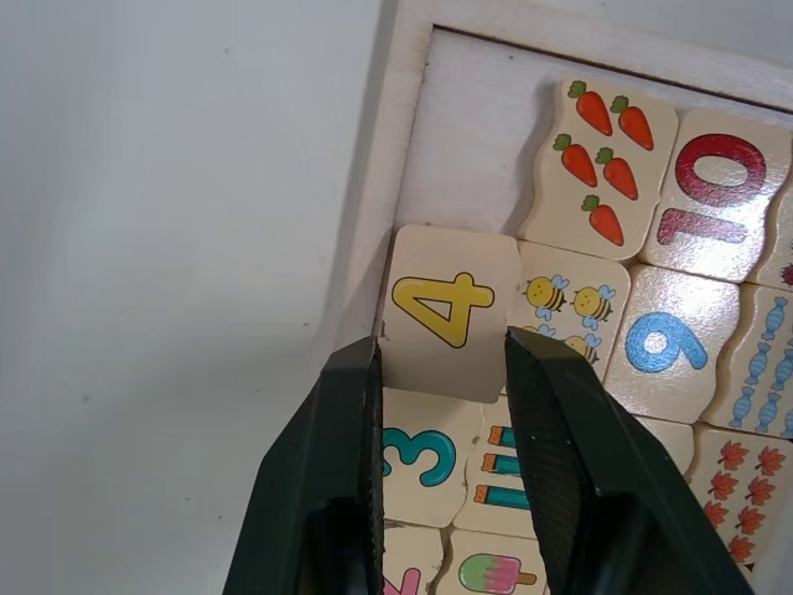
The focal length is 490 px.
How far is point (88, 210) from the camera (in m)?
0.11
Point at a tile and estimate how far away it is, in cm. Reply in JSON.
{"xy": [452, 278], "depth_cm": 9.9}
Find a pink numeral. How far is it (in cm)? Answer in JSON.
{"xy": [675, 220], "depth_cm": 10.9}
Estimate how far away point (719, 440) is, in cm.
12.0
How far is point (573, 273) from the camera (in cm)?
10.9
